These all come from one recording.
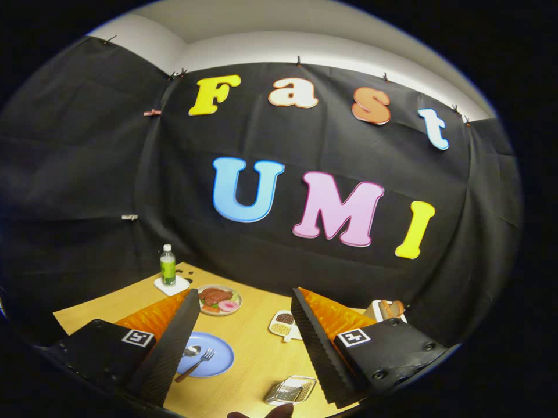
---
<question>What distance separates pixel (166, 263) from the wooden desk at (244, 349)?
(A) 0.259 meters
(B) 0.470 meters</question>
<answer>B</answer>
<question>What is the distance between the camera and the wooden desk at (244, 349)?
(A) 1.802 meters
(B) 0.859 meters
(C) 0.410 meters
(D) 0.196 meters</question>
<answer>C</answer>
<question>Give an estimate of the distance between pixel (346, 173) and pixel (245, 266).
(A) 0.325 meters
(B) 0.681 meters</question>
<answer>B</answer>
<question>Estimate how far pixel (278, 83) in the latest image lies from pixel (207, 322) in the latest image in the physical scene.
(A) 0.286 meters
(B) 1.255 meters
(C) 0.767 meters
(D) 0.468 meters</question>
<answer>B</answer>
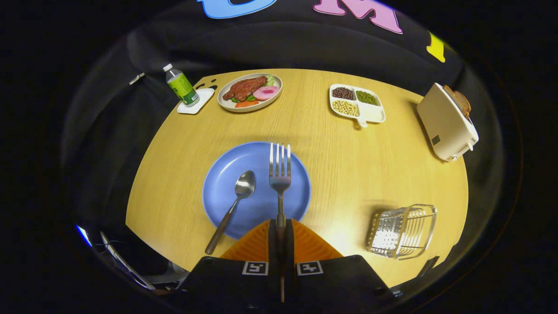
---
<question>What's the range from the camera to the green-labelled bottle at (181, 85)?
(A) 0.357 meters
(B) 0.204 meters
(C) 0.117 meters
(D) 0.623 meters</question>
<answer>A</answer>
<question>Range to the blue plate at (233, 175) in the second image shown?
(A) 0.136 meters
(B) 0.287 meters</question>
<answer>B</answer>
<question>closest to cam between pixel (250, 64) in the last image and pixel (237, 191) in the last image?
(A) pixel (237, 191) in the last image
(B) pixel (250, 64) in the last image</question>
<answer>A</answer>
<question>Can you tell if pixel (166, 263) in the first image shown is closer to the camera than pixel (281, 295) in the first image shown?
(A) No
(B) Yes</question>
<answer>B</answer>
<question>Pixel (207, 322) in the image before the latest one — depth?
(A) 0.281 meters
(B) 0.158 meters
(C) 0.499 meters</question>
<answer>C</answer>
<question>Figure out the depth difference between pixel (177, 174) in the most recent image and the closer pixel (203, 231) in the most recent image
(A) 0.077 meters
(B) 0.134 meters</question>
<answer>A</answer>
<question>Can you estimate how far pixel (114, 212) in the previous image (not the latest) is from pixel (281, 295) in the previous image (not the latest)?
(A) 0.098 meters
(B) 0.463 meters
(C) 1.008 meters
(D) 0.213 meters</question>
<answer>C</answer>
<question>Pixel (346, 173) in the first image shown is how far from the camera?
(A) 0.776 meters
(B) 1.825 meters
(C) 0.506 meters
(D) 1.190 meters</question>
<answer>A</answer>
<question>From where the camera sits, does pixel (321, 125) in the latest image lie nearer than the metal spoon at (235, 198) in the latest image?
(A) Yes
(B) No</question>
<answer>B</answer>
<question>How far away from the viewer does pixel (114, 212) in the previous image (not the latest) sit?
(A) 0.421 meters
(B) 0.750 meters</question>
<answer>B</answer>
